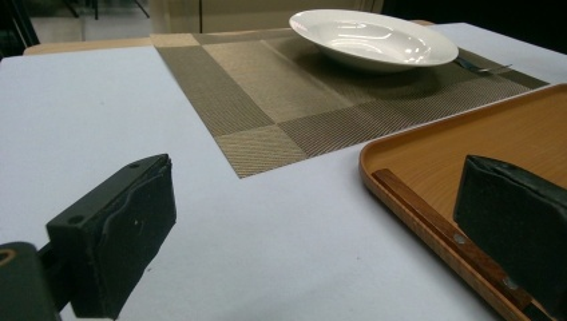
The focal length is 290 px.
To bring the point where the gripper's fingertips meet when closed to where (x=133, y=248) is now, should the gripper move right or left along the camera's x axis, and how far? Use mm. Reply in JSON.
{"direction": "left", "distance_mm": 46}

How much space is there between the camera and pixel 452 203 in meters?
0.190

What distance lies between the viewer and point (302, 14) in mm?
408

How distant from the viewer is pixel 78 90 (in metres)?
0.263

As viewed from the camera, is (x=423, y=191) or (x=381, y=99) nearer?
(x=423, y=191)

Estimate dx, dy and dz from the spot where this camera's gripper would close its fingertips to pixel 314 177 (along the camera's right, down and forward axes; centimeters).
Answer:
(1.2, 0.4, 8.8)

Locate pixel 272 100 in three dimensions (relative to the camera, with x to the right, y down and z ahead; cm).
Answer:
(-1.1, -5.8, 28.0)

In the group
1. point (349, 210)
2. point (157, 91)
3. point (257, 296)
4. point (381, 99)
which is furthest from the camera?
point (381, 99)

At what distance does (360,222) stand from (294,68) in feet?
0.755

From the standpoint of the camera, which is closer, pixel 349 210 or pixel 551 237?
pixel 551 237

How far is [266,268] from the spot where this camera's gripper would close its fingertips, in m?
0.061

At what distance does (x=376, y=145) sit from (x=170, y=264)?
15.8cm

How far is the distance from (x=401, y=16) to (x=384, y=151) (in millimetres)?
1559

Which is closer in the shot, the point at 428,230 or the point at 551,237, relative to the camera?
the point at 551,237

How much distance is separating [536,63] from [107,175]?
0.610 meters

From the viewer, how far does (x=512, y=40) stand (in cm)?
55.4

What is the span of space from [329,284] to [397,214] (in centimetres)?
6.0

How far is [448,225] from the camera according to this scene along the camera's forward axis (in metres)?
0.163

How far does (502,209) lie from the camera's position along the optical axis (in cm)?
7.6

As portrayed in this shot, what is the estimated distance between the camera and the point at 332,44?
0.404 m

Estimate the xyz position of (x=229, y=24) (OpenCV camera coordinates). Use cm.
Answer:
(-27.9, -69.9, 148.7)

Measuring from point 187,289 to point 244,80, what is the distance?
0.743 feet

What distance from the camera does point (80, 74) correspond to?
0.941ft

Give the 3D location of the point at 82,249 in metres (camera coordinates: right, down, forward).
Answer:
(-0.039, 0.017, 0.056)

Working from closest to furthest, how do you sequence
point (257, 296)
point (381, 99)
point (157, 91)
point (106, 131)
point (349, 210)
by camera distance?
point (257, 296) < point (349, 210) < point (106, 131) < point (157, 91) < point (381, 99)

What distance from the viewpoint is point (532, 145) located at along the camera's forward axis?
258 millimetres

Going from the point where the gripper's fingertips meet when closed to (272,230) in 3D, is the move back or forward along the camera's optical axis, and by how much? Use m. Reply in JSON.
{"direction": "forward", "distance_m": 0.051}
